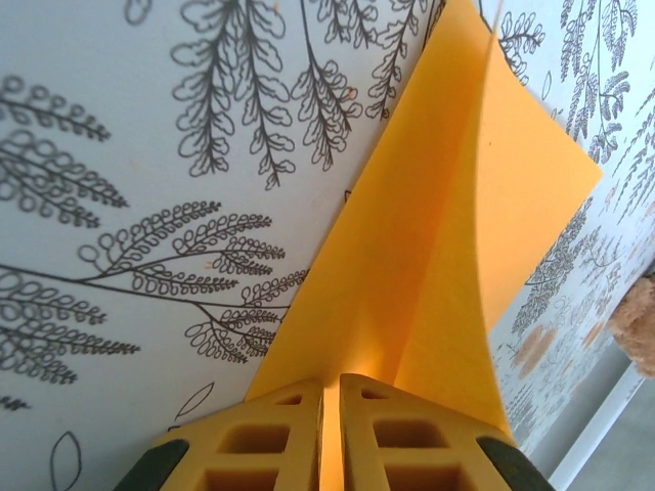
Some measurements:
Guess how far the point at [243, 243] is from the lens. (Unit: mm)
approx. 60 mm
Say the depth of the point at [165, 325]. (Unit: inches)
approx. 2.3 in
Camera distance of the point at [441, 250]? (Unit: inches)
approx. 3.4 in
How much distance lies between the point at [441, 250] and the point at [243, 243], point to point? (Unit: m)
approx. 0.046 m
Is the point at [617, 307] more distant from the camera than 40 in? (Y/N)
N
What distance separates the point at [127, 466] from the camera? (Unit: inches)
approx. 2.6 in
